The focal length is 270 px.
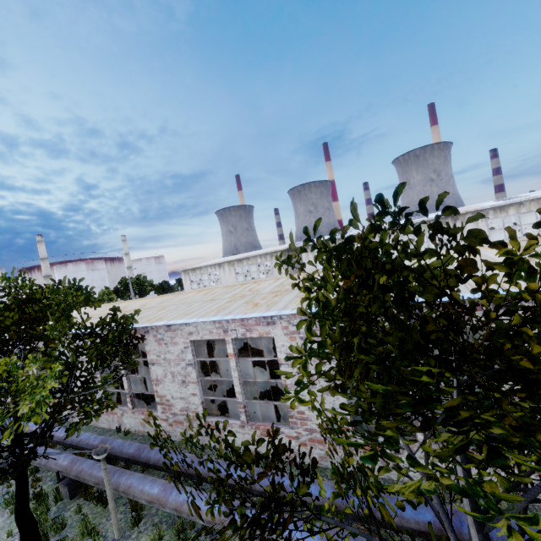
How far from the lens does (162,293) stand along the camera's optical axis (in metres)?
69.3

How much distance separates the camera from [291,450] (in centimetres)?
277

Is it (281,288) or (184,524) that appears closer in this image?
(184,524)

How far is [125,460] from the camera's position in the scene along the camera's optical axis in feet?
30.1

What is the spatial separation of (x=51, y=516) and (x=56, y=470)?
4.00 feet

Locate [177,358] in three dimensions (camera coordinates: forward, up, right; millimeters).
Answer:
(10875, -3551, -3721)

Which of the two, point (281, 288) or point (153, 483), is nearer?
point (153, 483)

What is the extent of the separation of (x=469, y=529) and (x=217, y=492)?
3.07 m

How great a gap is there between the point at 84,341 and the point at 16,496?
426 cm

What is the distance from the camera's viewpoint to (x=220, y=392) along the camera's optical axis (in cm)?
1499

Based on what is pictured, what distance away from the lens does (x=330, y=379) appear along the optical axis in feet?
8.14

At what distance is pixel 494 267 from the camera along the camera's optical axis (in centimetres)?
184

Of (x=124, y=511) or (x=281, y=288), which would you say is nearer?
(x=124, y=511)

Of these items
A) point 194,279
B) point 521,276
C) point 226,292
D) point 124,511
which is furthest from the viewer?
point 194,279

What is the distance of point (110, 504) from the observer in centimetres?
584

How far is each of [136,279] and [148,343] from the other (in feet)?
195

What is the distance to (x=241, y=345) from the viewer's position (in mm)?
22828

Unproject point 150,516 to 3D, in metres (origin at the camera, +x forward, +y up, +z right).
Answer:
(7.93, -7.20, -3.53)

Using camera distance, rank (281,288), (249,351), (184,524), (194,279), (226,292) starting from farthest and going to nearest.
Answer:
1. (194,279)
2. (249,351)
3. (226,292)
4. (281,288)
5. (184,524)

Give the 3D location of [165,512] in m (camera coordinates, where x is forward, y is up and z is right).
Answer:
(7.95, -7.12, -3.09)

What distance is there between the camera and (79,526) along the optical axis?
771 centimetres

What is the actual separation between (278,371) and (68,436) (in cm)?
698

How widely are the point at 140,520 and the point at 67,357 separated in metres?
5.23
